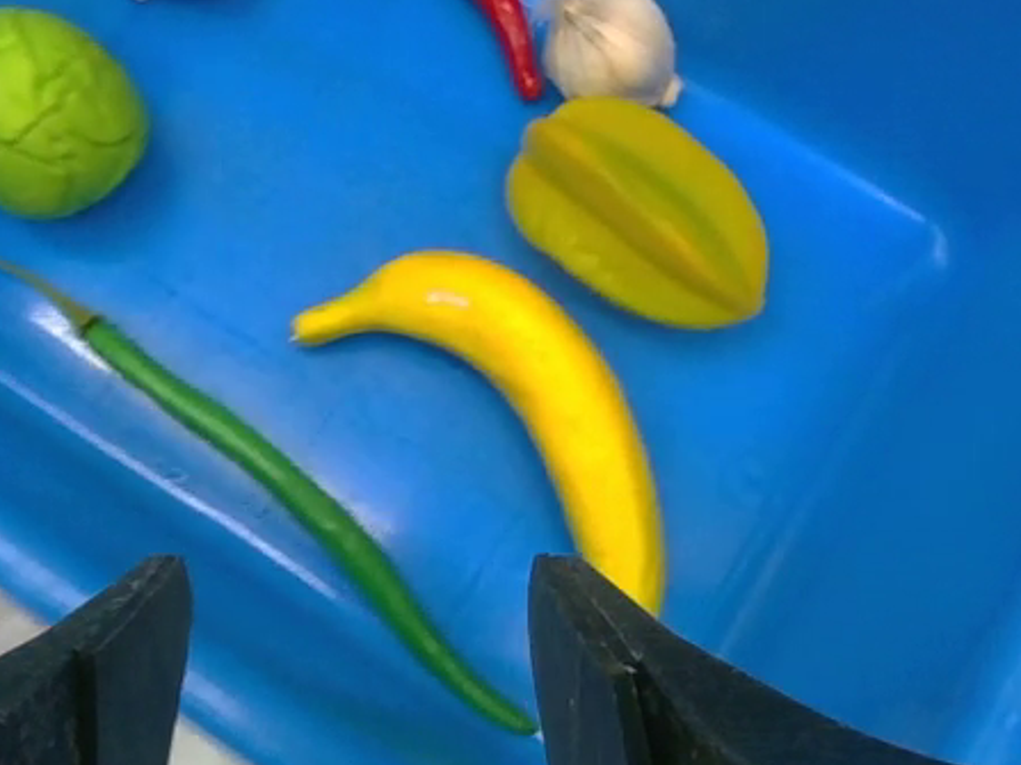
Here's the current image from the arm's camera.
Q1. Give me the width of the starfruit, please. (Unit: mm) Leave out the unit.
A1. 58

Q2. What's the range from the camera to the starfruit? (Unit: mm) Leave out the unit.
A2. 314

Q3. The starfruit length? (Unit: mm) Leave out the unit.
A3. 97

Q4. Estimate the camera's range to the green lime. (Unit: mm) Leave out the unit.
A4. 315

